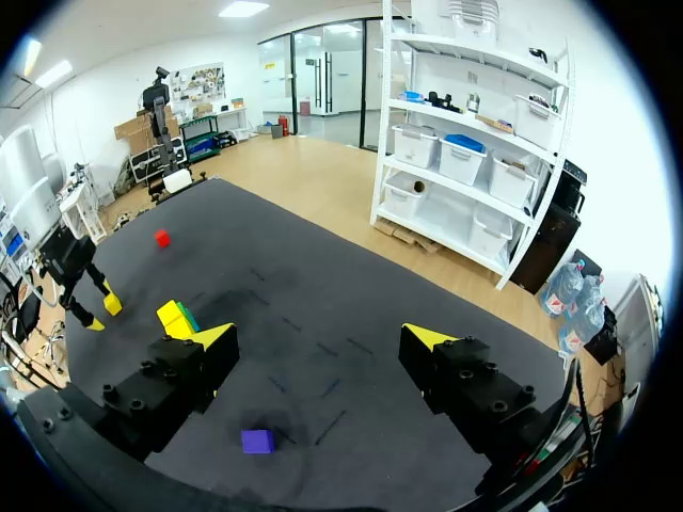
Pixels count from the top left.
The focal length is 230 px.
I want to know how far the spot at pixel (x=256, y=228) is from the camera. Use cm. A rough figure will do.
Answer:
Roughly 50 cm from the viewpoint.
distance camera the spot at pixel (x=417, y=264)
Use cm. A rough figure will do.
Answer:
It's roughly 141 cm from the lens.
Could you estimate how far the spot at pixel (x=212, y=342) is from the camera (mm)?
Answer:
It's 79 mm away.
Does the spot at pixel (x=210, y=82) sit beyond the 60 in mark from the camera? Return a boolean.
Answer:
true
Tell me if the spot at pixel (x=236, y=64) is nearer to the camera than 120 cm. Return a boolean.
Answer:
false
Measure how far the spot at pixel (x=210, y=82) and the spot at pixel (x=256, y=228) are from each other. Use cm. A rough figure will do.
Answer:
409 cm or so.
